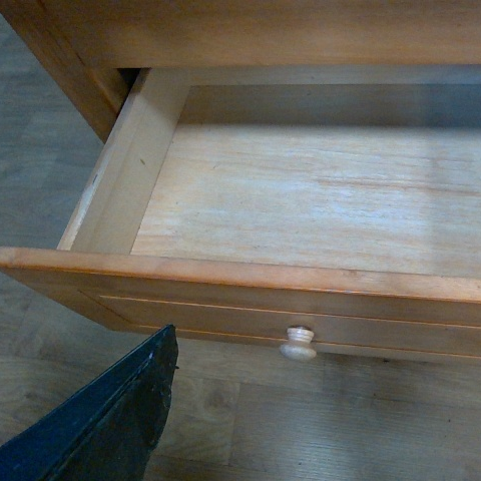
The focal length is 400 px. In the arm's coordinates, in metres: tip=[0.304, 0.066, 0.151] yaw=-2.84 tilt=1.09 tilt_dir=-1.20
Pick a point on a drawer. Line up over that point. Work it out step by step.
Drawer: pixel (281, 280)
Going straight down, the gripper lands at: (355, 464)
Gap right in the picture ≈ -0.030 m
Gap up in the picture ≈ 0.062 m
Picture right, in the arm's axes = (cos(yaw), sin(yaw)) = (cos(-2.84), sin(-2.84)) = (-0.955, -0.297)
Picture up, in the arm's axes = (-sin(yaw), cos(yaw)) = (0.297, -0.955)
Move = gap right × picture right + gap up × picture up = -0.030 × (-0.955, -0.297) + 0.062 × (0.297, -0.955) = (0.047, -0.050) m
New position = tip + move = (0.304, 0.066) + (0.047, -0.050) = (0.351, 0.016) m
Length of the move = √(0.047² + (-0.050)²) = 0.069 m
Already lined up (within 0.02 m)? 0.069 ≥ 0.02, so no
